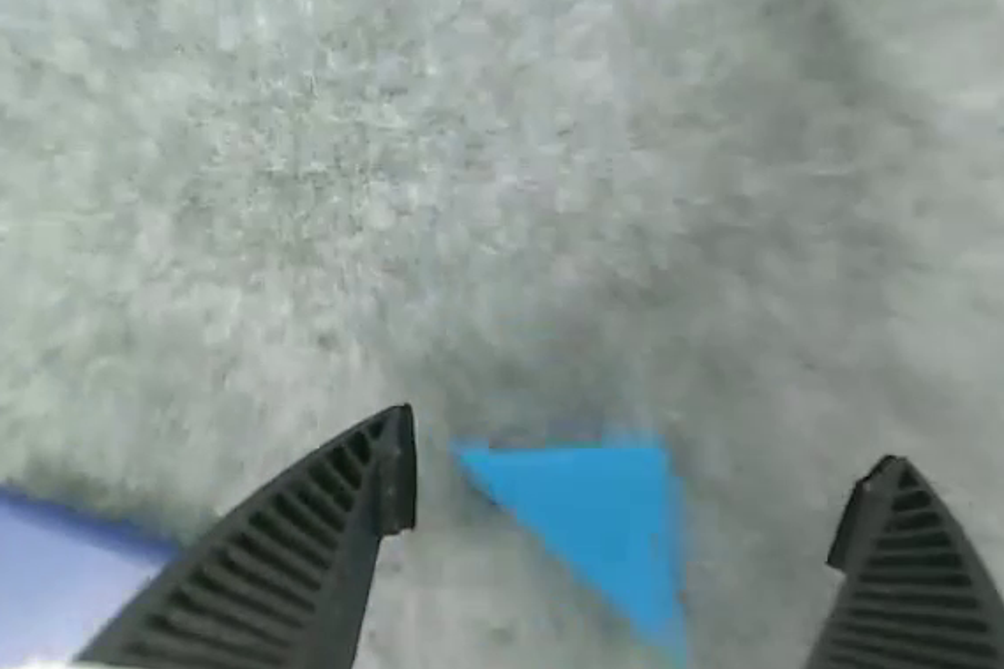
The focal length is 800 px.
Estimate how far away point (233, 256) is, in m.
0.141
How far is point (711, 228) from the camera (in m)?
0.144
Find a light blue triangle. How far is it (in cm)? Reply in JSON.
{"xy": [593, 523], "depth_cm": 13.5}
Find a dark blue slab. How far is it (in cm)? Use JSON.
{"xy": [4, 601], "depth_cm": 12.7}
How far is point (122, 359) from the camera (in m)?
0.138
